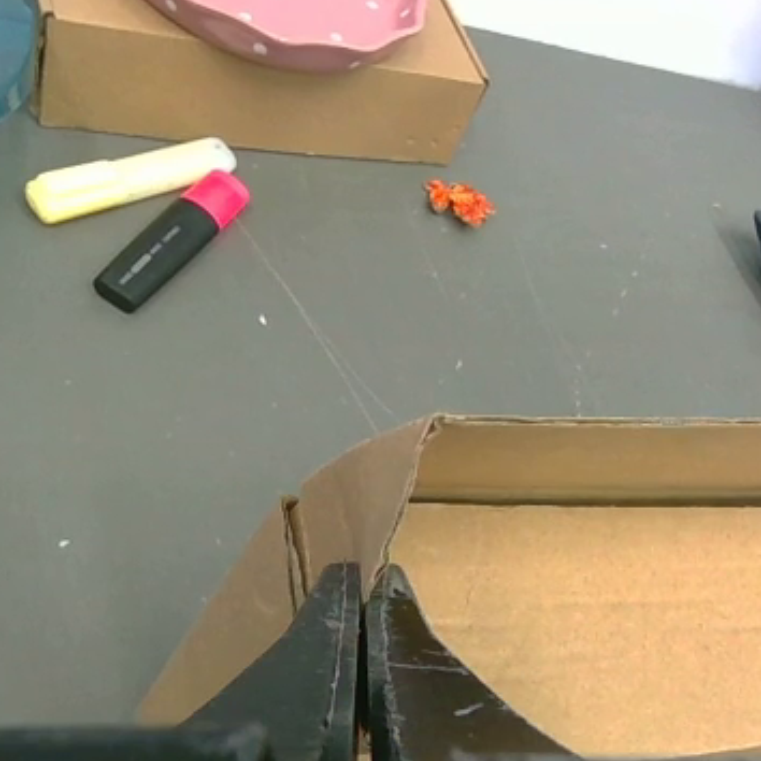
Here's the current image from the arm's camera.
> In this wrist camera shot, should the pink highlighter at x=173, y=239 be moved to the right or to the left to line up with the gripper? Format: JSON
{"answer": "right"}
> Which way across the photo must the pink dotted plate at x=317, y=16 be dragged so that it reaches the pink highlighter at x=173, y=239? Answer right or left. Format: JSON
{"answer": "left"}
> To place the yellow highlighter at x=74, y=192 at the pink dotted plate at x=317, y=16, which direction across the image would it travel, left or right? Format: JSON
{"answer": "right"}
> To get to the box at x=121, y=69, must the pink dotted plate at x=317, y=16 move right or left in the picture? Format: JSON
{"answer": "left"}
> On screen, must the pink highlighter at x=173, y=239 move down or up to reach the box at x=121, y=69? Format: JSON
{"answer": "up"}
